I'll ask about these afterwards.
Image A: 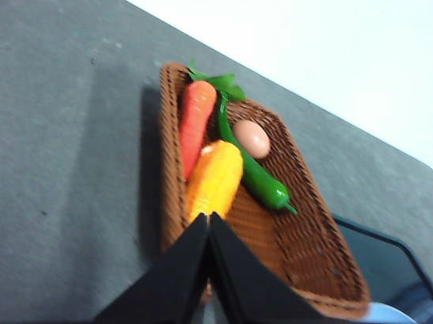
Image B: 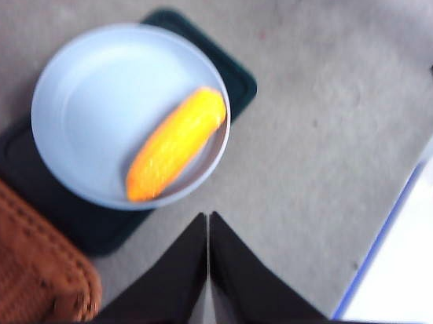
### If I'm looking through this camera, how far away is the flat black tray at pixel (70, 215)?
about 0.35 m

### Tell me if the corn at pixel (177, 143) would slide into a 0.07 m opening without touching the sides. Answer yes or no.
yes

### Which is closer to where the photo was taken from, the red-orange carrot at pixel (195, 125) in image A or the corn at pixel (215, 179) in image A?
the corn

